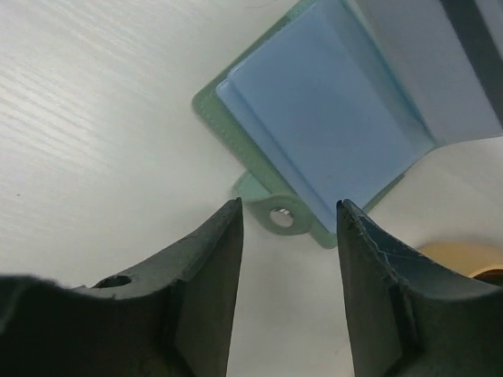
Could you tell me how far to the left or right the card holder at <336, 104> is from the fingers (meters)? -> My estimate is 0.02m to the right.
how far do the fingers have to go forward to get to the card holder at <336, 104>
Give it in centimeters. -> Close to 6cm.
